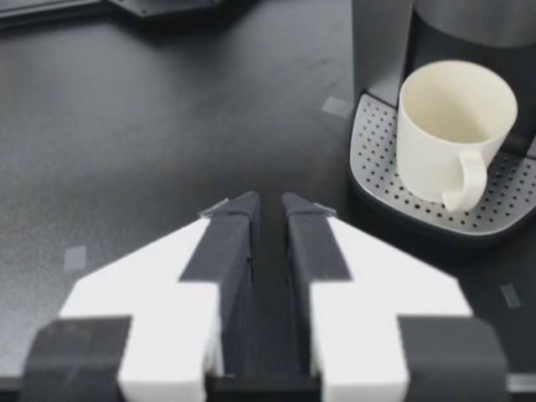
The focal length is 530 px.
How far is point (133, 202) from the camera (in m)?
0.497
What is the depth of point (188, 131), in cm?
53.7
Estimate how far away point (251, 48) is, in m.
0.590
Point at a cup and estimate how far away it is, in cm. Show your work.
Pixel: (456, 106)
Opposite edges: (417, 196), (476, 63)
Apparent size = √((476 − 417)² + (196 − 63)²) = 145 px
True size ≈ 10.8 cm
Distance from the camera = focal length × true size / apparent size = 530 × 10.8 / 145 = 39.5 cm
